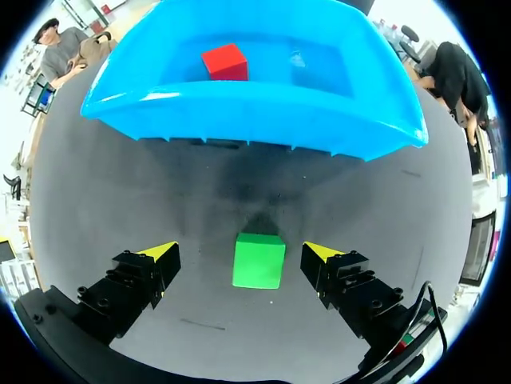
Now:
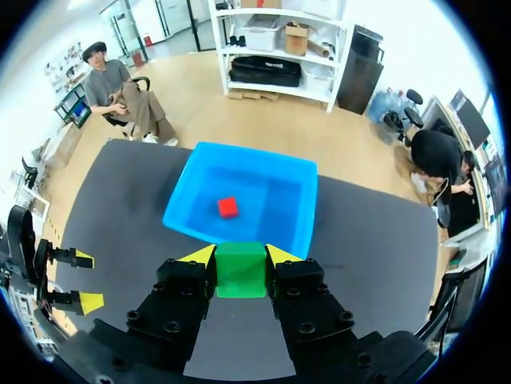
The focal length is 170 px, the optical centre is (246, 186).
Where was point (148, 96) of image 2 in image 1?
[109, 45]
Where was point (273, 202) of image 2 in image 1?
[305, 62]
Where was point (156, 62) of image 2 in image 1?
[117, 22]
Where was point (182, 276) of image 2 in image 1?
on the gripper
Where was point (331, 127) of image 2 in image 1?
hidden
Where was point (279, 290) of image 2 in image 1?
on the gripper
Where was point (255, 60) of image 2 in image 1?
out of view
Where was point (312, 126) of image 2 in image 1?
hidden
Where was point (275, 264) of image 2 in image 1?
on the gripper
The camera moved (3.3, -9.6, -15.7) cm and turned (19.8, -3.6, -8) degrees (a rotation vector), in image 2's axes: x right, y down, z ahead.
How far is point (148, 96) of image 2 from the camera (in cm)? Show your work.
Same point in image 1: (109, 45)
Lens distortion: too large to triangulate
Depth by eye: about 98.0 cm
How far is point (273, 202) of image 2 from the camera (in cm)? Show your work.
Same point in image 1: (305, 62)
Lens distortion: too large to triangulate
Depth by eye: about 32.1 cm
